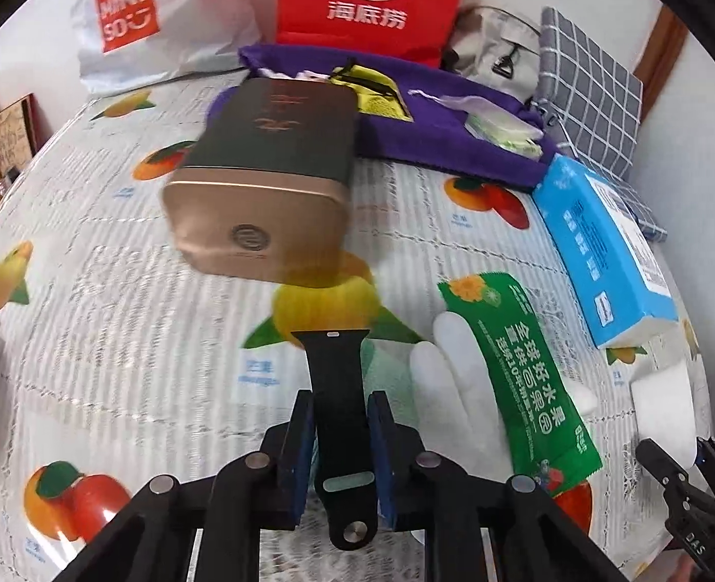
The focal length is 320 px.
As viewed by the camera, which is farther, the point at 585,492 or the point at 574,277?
the point at 574,277

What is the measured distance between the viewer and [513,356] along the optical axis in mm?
137

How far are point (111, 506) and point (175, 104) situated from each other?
348 millimetres

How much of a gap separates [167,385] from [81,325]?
68 millimetres

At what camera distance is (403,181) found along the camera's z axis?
8.89 inches

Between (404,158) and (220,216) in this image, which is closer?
(220,216)

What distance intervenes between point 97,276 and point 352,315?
152mm

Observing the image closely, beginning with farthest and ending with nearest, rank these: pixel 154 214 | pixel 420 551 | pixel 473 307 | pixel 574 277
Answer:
pixel 574 277 > pixel 154 214 > pixel 473 307 > pixel 420 551

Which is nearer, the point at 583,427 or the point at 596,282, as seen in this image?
the point at 583,427

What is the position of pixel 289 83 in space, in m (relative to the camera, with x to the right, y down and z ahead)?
(-0.040, -0.132, 0.164)

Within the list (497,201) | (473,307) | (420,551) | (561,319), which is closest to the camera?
(420,551)

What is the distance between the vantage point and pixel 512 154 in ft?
0.755

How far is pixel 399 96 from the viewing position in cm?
28.2

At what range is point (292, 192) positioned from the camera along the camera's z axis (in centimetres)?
11.1

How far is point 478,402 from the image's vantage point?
4.64 inches

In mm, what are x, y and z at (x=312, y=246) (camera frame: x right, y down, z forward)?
(-19, -19, 136)

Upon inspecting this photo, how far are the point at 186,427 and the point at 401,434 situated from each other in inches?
3.60

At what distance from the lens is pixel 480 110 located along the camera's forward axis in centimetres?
29.7

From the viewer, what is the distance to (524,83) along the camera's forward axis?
33.8 centimetres

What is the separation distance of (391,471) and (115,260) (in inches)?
7.20

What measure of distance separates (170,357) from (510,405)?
6.21 inches

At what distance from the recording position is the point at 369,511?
0.095 m

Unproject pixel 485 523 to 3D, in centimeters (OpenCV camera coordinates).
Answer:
(3.3, 5.6, 5.8)
